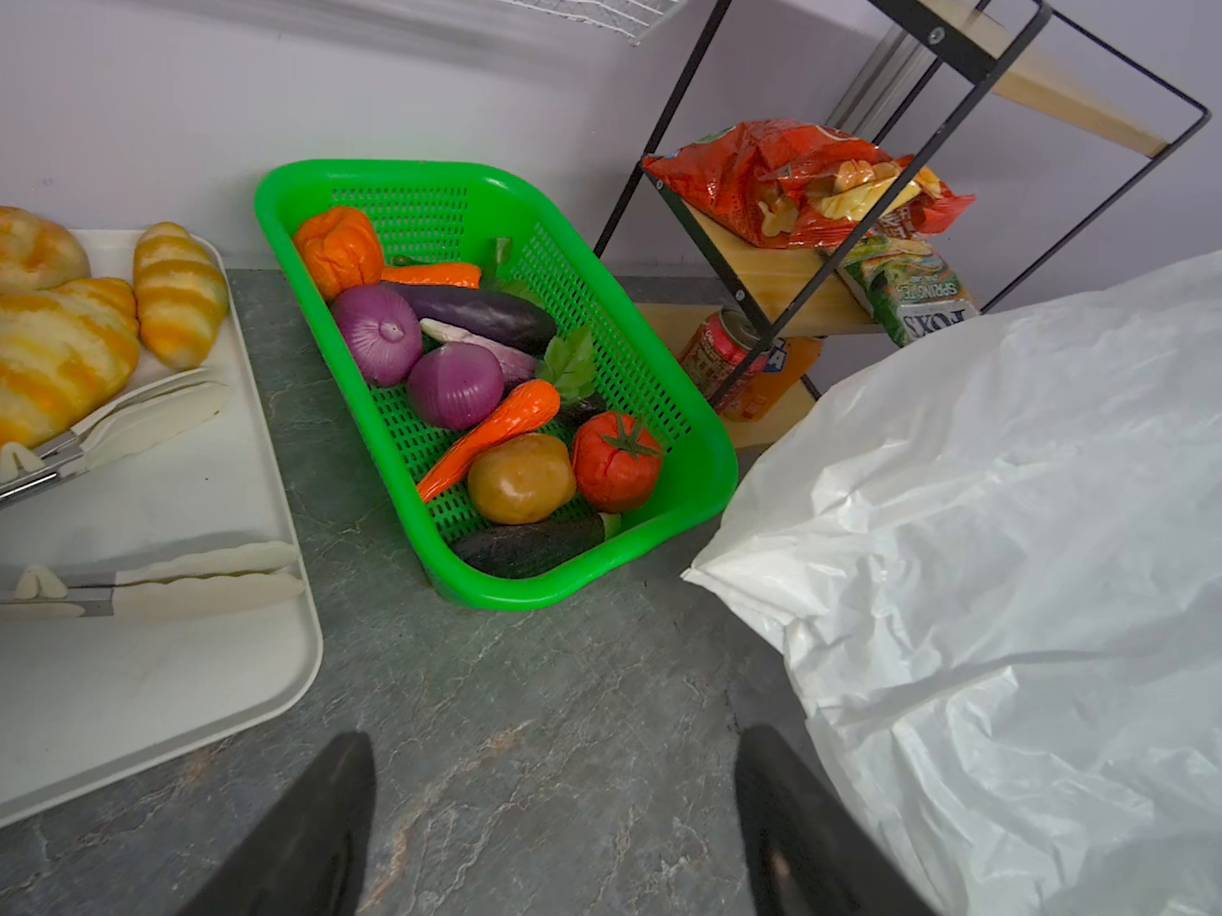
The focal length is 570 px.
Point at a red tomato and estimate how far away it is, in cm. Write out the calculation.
Position in the image: (615, 447)
Opposite edges: (573, 462), (662, 462)
Size in pixels = 662 - 573 = 89 px
Physical size ~ 6.9 cm
Depth = focal length * physical size / size in pixels = 570 * 6.9 / 89 = 44.2 cm
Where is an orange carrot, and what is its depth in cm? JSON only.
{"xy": [530, 405], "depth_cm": 44.5}
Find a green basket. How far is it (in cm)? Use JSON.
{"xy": [441, 209], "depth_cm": 52.7}
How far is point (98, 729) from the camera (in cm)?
28.5
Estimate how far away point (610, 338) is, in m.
0.499
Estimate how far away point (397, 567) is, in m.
0.391
